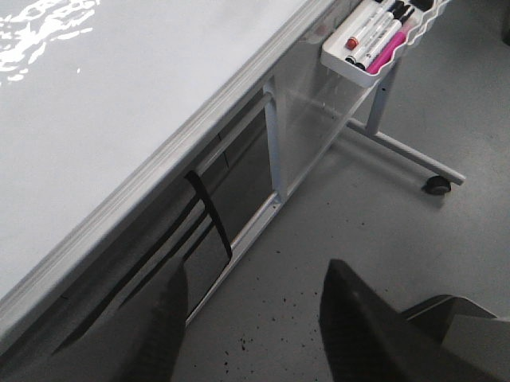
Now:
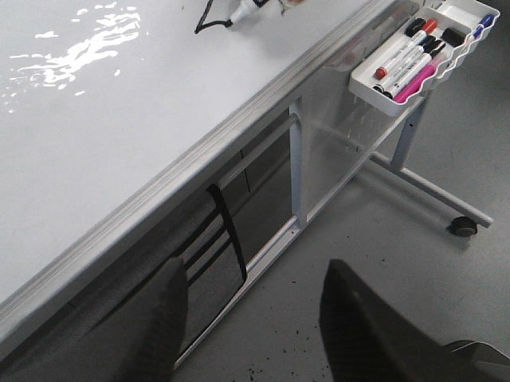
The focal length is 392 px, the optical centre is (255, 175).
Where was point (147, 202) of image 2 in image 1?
[124, 201]
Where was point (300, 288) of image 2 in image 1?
[284, 257]
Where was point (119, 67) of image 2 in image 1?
[80, 63]
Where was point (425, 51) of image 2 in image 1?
[394, 17]
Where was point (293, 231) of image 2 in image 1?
[275, 206]
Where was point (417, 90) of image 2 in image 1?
[389, 59]
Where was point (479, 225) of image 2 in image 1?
[452, 183]
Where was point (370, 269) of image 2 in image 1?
[350, 233]
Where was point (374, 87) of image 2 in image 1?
[347, 58]
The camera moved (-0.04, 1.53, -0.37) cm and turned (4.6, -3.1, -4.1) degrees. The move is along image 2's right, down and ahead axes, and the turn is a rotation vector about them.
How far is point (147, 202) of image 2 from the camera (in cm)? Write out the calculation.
Match in image 1: (124, 201)
Lens distortion: small
Corrected for the turn = (124, 201) rotated by (-4.6, 3.1, 4.1) degrees = (144, 223)
Parallax in y = 223 - 202 = 21 px
Pixels from centre = 223 - 175 = 48 px
Depth = (focal length * move down - pixels from centre * move ahead) / parallax = (392 * 1.53 - 48 * (-0.37)) / 21 = (599.76 - (-17.76)) / 21 = 617.52 / 21 = 29.4 cm
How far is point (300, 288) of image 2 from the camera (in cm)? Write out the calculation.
Match in image 1: (284, 257)
Lens distortion: small
Corrected for the turn = (284, 257) rotated by (-4.6, 3.1, 4.1) degrees = (299, 294)
Parallax in y = 294 - 288 = 6 px, too small to triangulate
Estimated depth ≈ 106.2 cm
